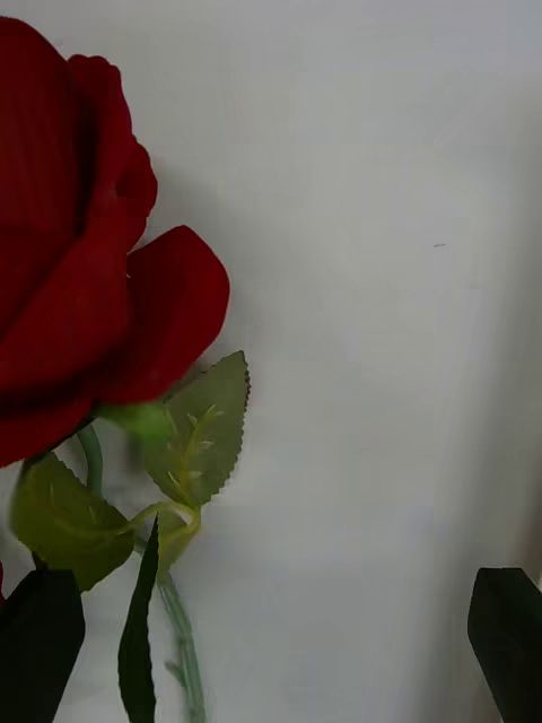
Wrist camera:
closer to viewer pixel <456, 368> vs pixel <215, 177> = pixel <215, 177>
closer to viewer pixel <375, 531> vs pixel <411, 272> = pixel <411, 272>
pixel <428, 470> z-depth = 16.2 cm
